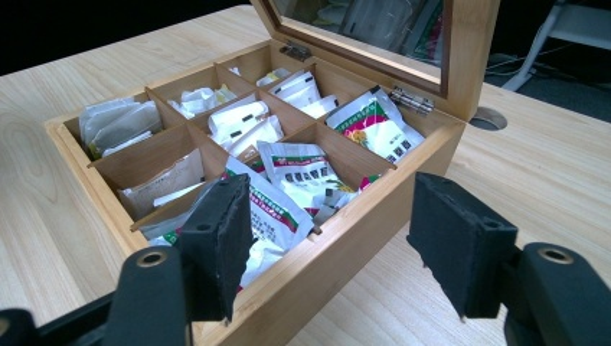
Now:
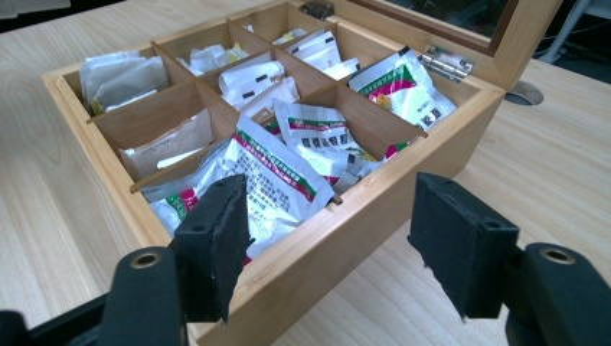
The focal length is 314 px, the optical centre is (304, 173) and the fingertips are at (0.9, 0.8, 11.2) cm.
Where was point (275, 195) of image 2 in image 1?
[263, 227]
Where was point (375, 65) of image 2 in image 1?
[349, 104]
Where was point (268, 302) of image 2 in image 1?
[258, 326]
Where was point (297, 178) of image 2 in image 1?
[281, 212]
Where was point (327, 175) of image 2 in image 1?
[309, 207]
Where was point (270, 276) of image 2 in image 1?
[259, 301]
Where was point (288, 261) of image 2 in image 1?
[277, 286]
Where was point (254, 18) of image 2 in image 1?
[239, 60]
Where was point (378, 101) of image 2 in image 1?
[353, 136]
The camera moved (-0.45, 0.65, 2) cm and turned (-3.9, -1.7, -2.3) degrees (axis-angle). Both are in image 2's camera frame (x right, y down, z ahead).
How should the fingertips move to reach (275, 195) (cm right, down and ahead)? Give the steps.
Same point in image 1: (263, 227)
Lens distortion: small
Corrected for the turn = (263, 227) rotated by (3.9, 1.7, 2.3) degrees = (271, 204)
Disparity in y = 204 - 195 = 9 px, too small to triangulate
Estimated depth ≈ 16.3 cm
Right of the camera = (x - centre x) × depth / focal length = (275 - 304) × 16.3 / 314 = -1.5 cm
Down from the camera = (y - centre y) × depth / focal length = (195 - 173) × 16.3 / 314 = 1.1 cm
Offset = (right, down, depth) - fingertips = (-1.5, 1.1, 16.3) - (0.9, 0.8, 11.2) = (-2.4, 0.3, 5.1) cm
Between the fingers? no
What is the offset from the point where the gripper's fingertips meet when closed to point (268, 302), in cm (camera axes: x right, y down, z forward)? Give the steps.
Same point in image 1: (258, 326)
Lens distortion: small
Corrected for the turn = (258, 326) rotated by (3.9, 1.7, 2.3) degrees = (263, 298)
Disparity in x = 263 - 268 = -5 px, too small to triangulate
Estimated depth ≈ 13.3 cm
Right of the camera = (x - centre x) × depth / focal length = (268 - 304) × 13.3 / 314 = -1.5 cm
Down from the camera = (y - centre y) × depth / focal length = (302 - 173) × 13.3 / 314 = 5.5 cm
Offset = (right, down, depth) - fingertips = (-1.5, 5.5, 13.3) - (0.9, 0.8, 11.2) = (-2.4, 4.7, 2.1) cm
Between the fingers? no
